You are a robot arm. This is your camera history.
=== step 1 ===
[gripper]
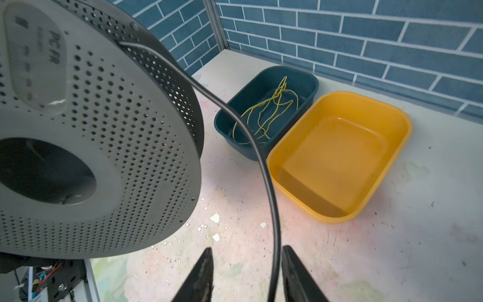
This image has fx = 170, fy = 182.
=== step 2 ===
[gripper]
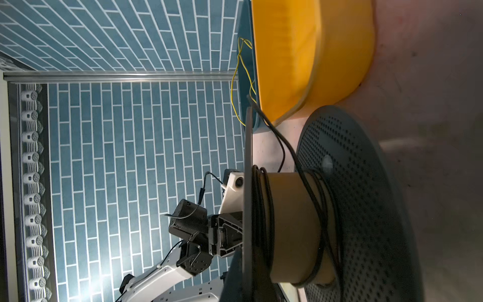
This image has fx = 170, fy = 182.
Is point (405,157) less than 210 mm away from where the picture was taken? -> yep
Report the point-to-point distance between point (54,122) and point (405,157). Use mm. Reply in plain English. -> About 1114 mm apart.
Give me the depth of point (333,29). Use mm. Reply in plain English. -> The camera is 126 mm from point (333,29).
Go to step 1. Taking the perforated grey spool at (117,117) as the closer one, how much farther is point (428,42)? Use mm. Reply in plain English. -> Roughly 228 mm.
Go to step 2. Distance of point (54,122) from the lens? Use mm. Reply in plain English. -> Somewhere near 720 mm.
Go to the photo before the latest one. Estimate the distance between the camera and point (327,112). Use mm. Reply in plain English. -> Its depth is about 387 mm.
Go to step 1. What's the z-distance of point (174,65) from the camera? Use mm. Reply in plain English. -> Looks like 135 mm.
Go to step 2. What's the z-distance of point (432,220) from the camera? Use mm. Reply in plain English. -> It's about 120 mm away.
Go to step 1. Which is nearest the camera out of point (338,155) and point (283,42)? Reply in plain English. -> Point (338,155), I think.
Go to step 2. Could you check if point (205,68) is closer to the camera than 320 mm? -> nope
